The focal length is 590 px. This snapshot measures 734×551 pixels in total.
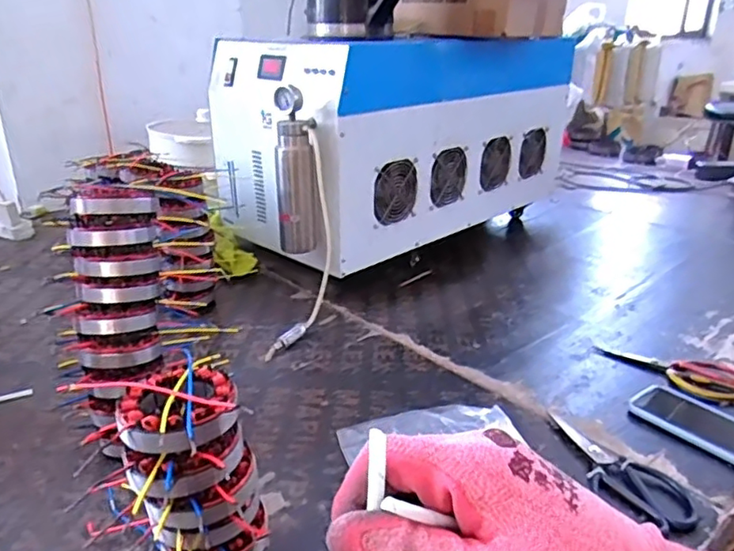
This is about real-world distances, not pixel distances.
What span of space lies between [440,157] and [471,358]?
436 mm

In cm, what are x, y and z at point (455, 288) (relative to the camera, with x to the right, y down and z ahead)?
(16.8, 2.4, 112.1)

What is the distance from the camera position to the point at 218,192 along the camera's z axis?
1195mm

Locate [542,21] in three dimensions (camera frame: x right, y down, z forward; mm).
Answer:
(331, -478, 1117)

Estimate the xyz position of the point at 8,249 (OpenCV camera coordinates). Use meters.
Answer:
(-0.751, -0.055, 1.237)

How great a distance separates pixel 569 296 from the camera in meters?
1.127

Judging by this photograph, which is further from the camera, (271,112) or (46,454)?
(271,112)

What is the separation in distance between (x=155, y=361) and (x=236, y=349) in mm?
225

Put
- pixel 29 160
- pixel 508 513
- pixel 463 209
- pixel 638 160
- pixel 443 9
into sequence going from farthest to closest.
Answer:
1. pixel 638 160
2. pixel 29 160
3. pixel 463 209
4. pixel 443 9
5. pixel 508 513

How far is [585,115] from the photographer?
8.383 feet

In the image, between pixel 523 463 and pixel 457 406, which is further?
pixel 457 406

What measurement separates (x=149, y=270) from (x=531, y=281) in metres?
0.755

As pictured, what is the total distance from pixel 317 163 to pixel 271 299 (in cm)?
25.5

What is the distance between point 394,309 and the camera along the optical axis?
1.014 m

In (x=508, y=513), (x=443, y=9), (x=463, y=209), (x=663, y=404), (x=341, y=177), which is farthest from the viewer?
(x=463, y=209)

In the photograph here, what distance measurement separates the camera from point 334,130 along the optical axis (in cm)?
93.9

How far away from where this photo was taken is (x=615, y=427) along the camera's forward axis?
727 millimetres

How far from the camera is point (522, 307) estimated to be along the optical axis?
1050mm

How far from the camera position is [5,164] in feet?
4.713

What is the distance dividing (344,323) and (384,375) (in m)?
0.156

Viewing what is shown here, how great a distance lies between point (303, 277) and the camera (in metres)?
1.100

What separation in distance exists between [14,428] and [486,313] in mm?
712

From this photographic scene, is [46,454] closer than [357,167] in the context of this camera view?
Yes
